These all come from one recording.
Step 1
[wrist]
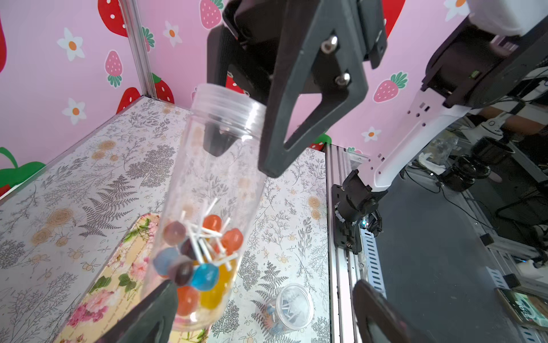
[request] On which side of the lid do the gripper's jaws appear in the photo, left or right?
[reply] Right
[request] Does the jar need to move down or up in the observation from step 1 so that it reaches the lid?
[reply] Up
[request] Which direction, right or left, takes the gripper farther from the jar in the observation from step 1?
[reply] Right
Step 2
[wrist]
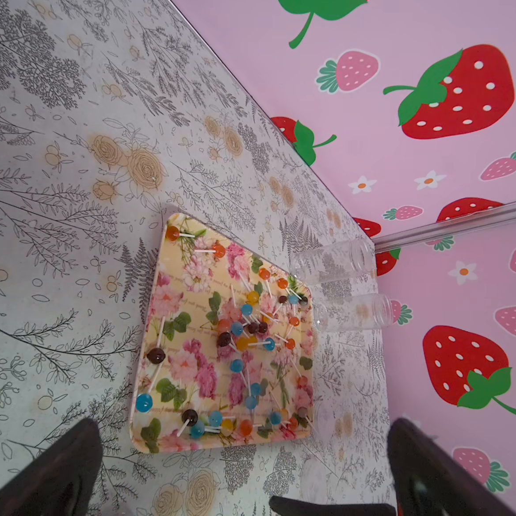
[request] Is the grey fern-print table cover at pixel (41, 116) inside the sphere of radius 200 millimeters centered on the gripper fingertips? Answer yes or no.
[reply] No
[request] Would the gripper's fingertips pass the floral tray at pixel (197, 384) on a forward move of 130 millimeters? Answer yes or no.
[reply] No
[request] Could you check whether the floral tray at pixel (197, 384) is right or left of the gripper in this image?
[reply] Left
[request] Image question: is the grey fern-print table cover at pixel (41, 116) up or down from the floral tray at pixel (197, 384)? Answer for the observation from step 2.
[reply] Up
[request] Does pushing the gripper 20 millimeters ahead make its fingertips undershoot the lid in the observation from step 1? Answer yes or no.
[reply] Yes
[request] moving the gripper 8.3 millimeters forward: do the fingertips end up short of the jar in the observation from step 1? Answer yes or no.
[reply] Yes
